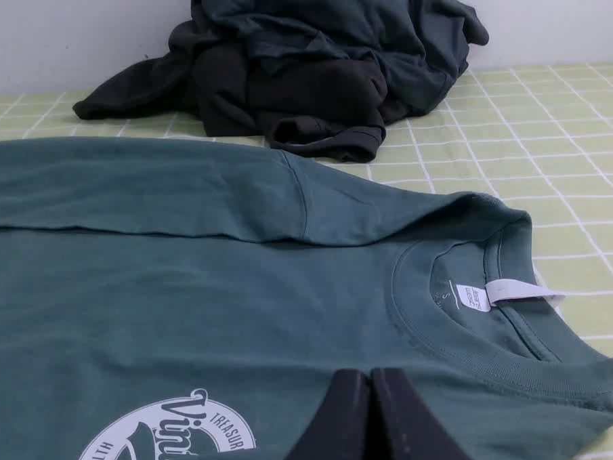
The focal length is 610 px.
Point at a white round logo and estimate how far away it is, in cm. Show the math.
Pixel: (178, 427)
Opposite edges: (95, 437), (240, 416)
Size in the image = √((240 − 95)² + (437 − 416)²) = 147 px
Actual size ≈ 7.0 cm
Distance from the camera = focal length × actual size / size in the image = 610 × 7.0 / 147 = 29.0 cm
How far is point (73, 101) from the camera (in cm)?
69.5
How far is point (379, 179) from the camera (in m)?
0.525
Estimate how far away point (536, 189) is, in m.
0.500
